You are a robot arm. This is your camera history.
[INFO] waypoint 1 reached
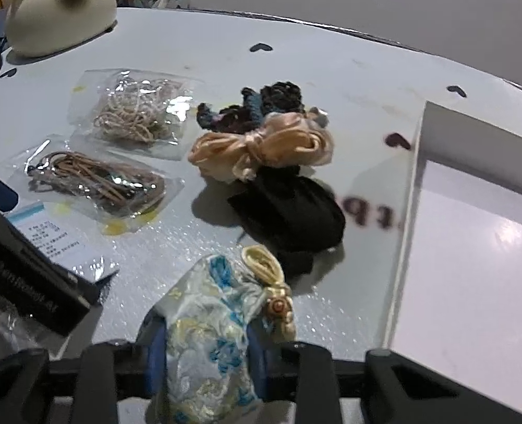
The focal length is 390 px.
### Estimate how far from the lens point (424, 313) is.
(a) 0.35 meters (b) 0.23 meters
(b)

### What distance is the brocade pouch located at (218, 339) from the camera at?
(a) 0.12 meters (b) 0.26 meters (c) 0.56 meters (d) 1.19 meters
(a)

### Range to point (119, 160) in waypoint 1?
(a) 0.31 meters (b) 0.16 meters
(a)

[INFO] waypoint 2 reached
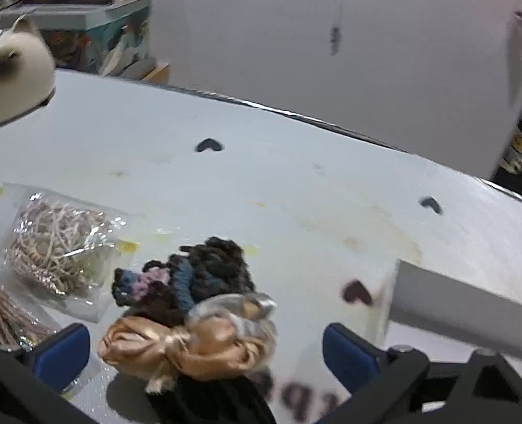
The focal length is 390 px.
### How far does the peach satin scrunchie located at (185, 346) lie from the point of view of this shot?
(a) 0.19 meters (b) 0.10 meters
(a)

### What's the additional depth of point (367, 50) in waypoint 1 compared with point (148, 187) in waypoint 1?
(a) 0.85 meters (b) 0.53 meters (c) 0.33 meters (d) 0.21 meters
(d)

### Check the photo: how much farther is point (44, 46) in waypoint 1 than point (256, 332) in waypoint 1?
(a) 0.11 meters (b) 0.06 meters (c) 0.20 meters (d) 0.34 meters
(d)

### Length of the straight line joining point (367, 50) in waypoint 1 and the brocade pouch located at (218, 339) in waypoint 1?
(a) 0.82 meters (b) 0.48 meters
(b)

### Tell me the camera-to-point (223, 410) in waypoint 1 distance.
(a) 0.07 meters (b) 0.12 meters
(b)

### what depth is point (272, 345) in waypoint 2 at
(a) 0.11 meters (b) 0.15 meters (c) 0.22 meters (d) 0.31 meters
(c)

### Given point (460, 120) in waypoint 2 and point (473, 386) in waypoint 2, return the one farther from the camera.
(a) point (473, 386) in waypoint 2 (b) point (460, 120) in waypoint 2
(b)

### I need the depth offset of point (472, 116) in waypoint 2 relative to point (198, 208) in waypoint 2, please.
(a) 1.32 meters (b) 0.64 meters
(b)

